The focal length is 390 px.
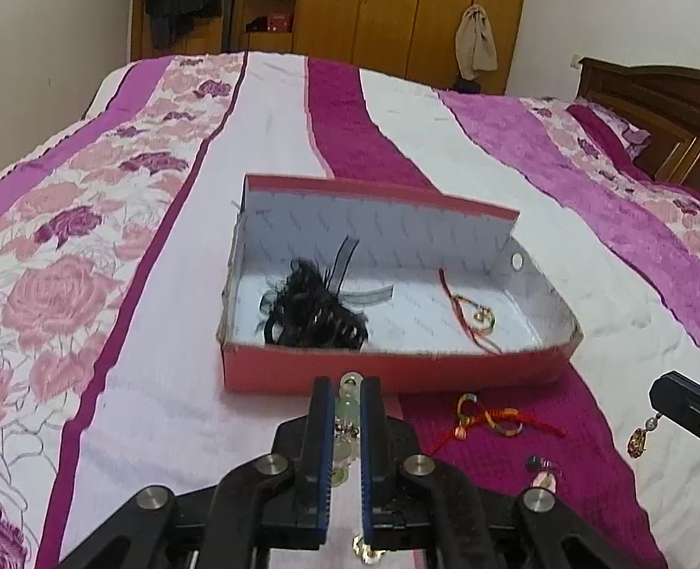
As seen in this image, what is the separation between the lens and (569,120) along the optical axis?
4.294 ft

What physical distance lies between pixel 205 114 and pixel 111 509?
0.87 metres

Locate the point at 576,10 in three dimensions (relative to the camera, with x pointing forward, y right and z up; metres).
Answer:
(1.583, 1.373, 1.665)

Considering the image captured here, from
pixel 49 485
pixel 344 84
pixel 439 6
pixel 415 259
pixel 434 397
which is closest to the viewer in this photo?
pixel 49 485

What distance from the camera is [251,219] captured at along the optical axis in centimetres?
33.3

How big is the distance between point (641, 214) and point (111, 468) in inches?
42.13

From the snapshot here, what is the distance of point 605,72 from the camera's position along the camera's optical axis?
144.0cm

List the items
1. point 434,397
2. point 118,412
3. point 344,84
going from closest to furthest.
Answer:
point 118,412 → point 434,397 → point 344,84

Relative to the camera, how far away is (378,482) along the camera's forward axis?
7.3cm

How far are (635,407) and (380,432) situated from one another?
0.31 meters

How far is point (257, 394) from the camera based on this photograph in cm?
23.5

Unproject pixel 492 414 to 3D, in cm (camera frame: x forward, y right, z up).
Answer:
(24.4, 9.9, -9.0)

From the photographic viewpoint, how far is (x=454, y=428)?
23.6 cm

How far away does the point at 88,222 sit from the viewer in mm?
355

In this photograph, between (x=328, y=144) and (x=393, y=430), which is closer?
(x=393, y=430)

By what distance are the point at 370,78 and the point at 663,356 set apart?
3.818ft

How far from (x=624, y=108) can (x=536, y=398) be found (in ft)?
5.82

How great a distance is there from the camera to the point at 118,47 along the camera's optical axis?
7.000 ft

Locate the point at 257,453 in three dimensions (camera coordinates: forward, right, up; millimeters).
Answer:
(202, -53, -97)

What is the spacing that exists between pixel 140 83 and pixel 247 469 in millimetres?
1224

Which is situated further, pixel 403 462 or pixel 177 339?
pixel 177 339

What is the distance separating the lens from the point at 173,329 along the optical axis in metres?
0.26
